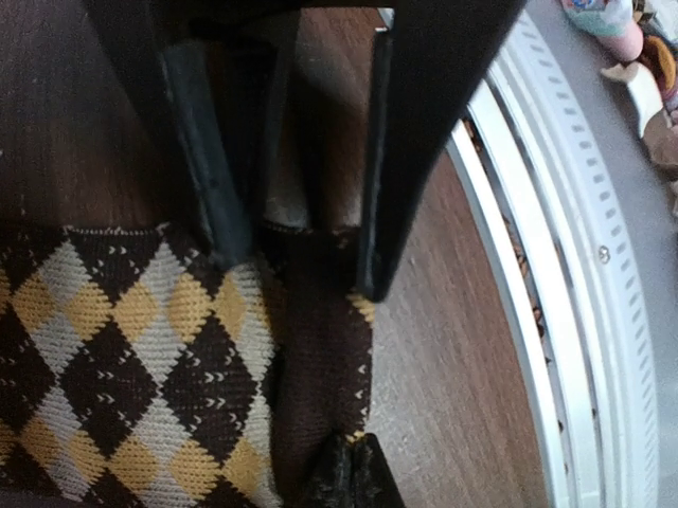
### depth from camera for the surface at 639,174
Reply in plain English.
The surface at 639,174 sits about 20.7 cm away.

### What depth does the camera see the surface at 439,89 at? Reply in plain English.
It's about 4.3 cm away.

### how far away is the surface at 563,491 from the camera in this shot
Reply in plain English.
The depth is 13.4 cm.

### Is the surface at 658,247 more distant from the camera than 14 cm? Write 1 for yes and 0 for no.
1

